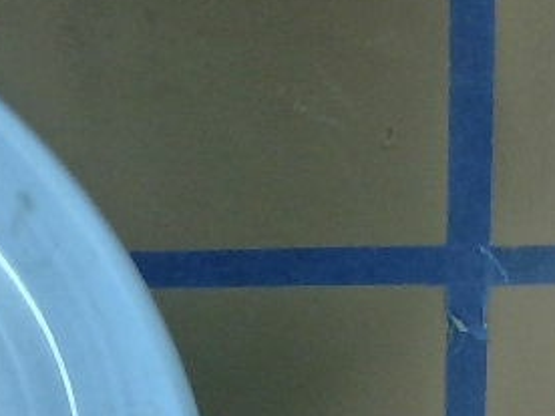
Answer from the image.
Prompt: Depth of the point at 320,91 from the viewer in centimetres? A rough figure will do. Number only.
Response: 22

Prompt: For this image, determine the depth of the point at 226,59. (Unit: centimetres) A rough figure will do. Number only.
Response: 22

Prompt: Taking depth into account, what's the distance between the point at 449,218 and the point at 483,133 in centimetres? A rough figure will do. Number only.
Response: 2

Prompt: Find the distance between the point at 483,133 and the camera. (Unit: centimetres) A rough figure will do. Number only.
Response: 23

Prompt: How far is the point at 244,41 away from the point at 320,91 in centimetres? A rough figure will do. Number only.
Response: 2

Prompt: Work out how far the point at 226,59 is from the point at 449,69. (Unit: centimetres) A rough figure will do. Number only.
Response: 5

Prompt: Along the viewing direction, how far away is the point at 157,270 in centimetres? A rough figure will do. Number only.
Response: 24

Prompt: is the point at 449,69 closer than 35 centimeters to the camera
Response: Yep

